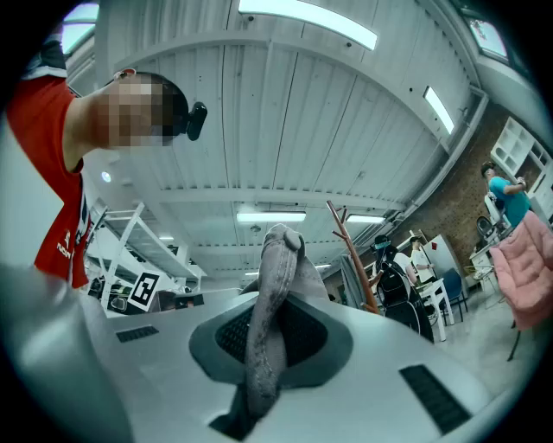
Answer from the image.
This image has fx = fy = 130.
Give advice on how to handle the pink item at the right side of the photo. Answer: Grip the soft pink fabric gently and lift it slowly so it doesn't snag on anything.
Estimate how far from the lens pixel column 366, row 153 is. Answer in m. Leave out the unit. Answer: 1.72
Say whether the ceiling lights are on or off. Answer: The ceiling lights are on.
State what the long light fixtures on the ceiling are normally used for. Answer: They are normally used to light up the room.
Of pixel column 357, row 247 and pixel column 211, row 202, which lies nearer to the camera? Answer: pixel column 211, row 202
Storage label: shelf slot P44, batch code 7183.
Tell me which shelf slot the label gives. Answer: The label gives shelf slot P44.
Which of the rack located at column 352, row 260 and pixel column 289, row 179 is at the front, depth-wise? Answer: rack located at column 352, row 260
